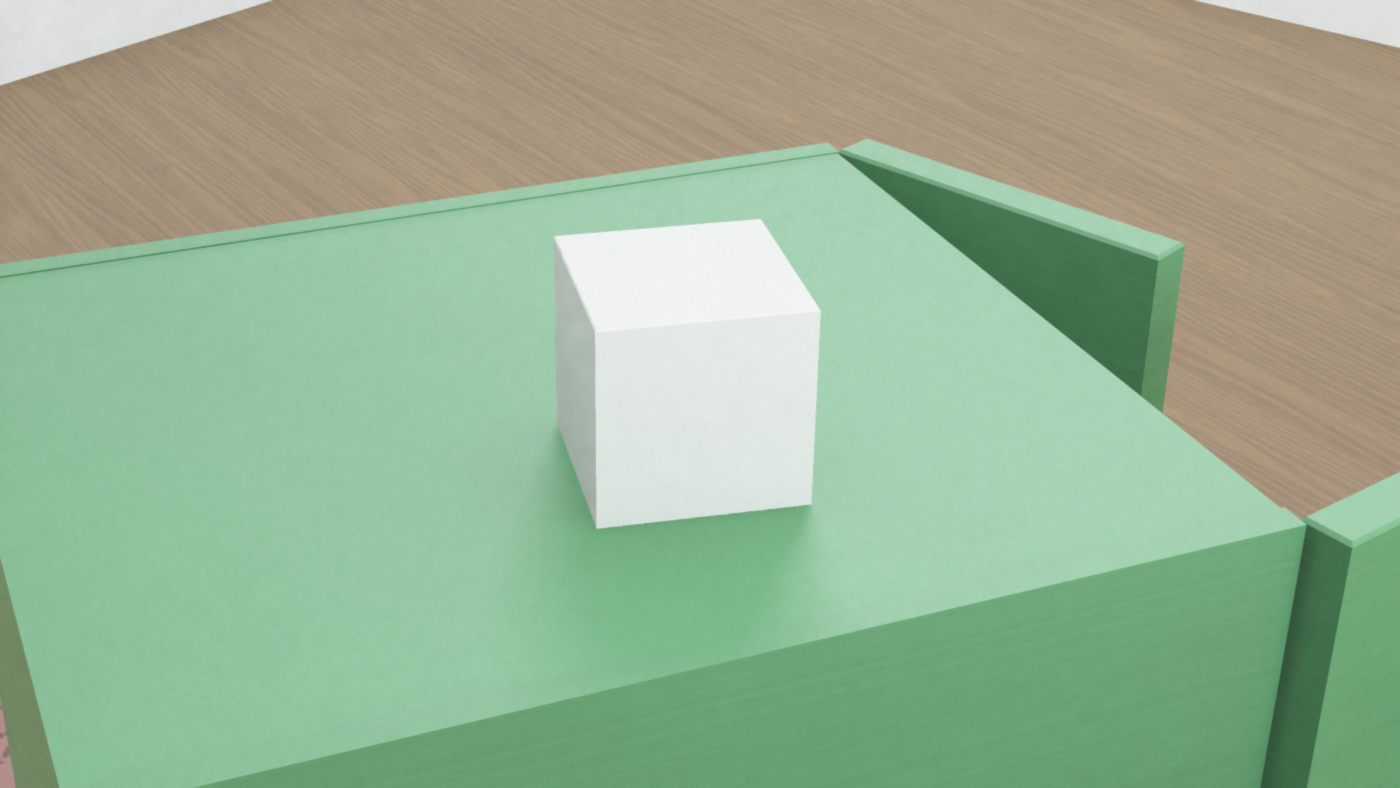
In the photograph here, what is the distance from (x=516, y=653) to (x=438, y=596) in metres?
0.03

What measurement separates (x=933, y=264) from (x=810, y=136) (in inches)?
101.10

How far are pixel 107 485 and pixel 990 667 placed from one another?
0.635 ft

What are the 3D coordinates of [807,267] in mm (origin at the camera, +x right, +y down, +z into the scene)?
(29, -34, 574)

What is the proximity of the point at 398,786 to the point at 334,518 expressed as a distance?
8.0cm

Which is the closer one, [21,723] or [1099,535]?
[1099,535]

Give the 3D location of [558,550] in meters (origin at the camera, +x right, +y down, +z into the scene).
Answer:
(-0.029, 0.033, 0.449)

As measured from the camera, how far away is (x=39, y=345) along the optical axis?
1.729 feet

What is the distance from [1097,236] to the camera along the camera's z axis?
1.953 ft

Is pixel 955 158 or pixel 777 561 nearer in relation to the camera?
pixel 777 561

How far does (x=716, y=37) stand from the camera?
3494 millimetres

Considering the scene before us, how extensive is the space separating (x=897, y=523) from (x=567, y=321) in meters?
0.08

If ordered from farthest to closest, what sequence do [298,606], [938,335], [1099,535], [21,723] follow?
[938,335]
[21,723]
[1099,535]
[298,606]

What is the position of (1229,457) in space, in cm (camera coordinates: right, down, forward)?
(56.9, 6.8, 232.1)

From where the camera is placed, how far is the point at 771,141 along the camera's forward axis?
310.1 centimetres

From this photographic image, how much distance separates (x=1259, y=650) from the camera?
1.557 ft

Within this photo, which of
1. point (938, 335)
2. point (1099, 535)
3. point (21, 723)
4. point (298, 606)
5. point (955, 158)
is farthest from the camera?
point (955, 158)

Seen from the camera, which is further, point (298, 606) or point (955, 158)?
point (955, 158)

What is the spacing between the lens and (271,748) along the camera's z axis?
1.276 feet

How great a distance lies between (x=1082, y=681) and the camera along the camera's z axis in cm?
45.7

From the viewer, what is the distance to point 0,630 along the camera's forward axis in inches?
20.45

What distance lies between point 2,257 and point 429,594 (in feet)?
7.98

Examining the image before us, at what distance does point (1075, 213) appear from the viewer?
60.8 cm
